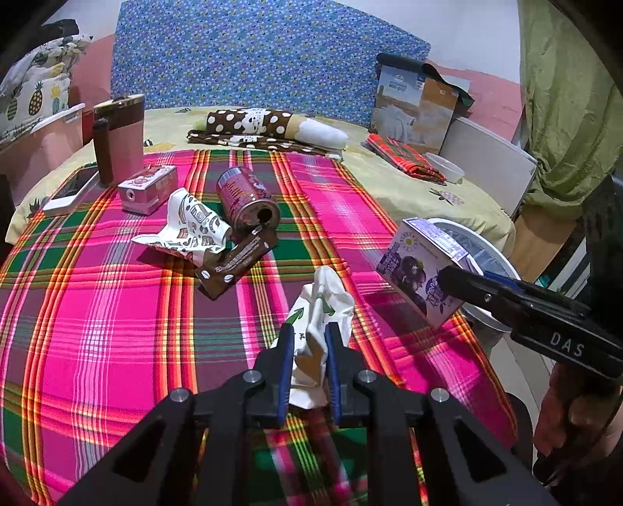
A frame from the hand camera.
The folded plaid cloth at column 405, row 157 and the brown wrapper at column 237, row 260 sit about 90.8cm from each other.
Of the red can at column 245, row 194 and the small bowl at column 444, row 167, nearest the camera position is the red can.
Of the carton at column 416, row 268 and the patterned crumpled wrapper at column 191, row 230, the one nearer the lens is the carton.
